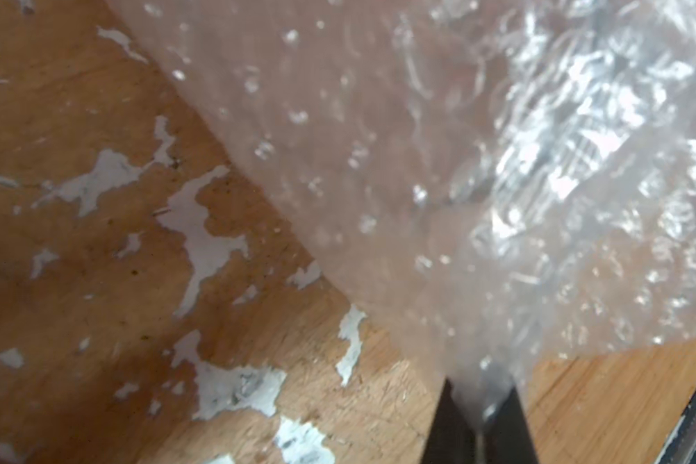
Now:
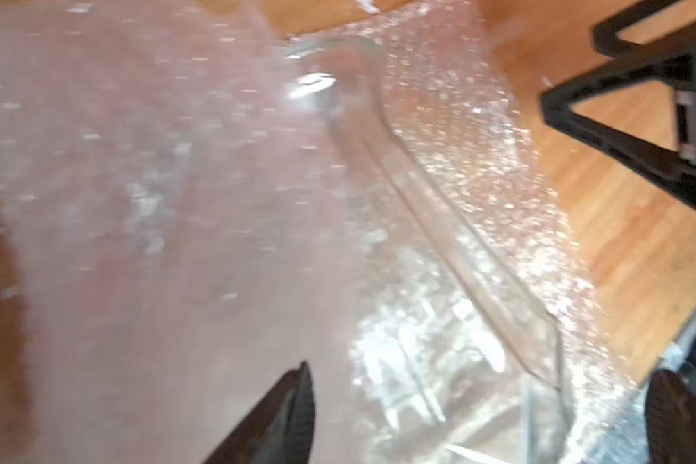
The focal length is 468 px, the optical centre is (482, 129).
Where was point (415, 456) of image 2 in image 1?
hidden
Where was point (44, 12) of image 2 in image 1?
out of view
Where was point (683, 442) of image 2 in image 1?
on the gripper
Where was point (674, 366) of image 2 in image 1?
out of view
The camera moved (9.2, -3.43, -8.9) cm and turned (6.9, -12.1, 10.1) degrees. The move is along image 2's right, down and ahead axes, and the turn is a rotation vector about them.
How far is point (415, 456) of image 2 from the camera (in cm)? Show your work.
Match in image 1: hidden, so can't triangulate
Depth ≈ 23.7 cm
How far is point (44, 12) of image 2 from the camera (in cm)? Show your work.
Match in image 1: out of view, so can't triangulate
Depth ≈ 23.7 cm
